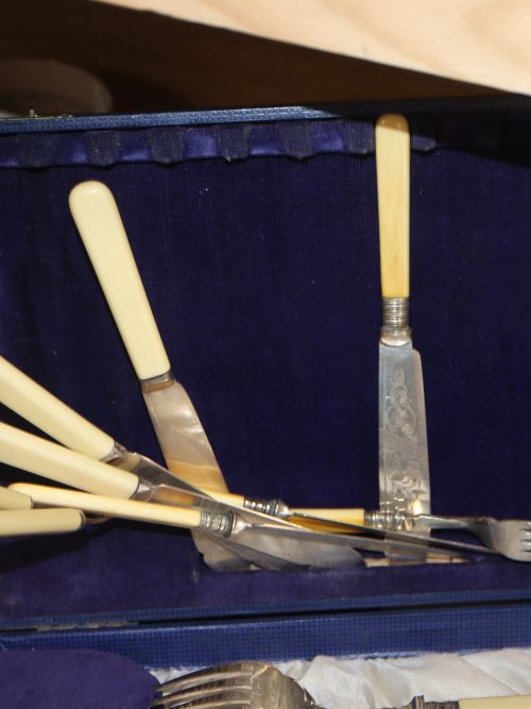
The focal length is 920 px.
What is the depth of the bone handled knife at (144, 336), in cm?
56.6
